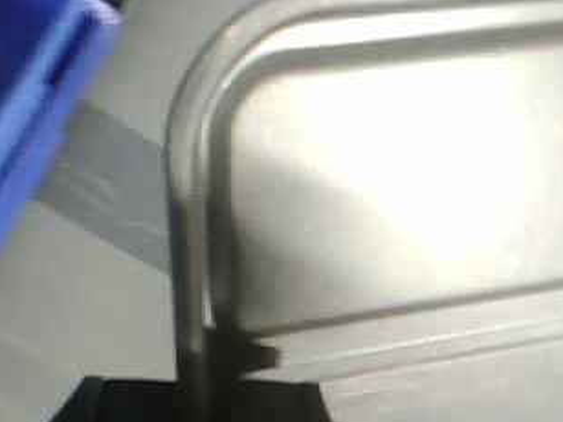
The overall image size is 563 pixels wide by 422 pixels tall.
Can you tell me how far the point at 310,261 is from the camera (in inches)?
5.66

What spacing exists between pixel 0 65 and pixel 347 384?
2.519 ft

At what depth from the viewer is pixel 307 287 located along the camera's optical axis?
0.144m

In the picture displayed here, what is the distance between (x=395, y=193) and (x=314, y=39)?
2.9 cm

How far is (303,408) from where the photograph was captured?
4.21 inches

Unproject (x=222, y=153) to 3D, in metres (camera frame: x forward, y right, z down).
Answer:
(0.132, -0.009, -0.008)

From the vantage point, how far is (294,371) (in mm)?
143

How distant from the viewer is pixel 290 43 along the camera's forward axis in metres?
0.133

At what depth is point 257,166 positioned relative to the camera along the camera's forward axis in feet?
0.453

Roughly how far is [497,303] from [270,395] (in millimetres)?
65

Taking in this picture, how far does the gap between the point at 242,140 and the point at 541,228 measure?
0.058 meters

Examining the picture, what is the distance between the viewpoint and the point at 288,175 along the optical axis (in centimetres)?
14.0

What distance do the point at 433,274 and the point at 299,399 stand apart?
53 millimetres

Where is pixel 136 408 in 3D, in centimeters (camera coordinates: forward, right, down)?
(10.5, -1.7, 2.3)

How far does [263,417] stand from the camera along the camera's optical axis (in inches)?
4.06

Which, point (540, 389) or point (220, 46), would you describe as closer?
point (220, 46)

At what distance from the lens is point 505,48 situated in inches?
6.01

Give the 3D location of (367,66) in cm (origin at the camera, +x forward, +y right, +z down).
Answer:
(14.2, 1.3, -2.2)
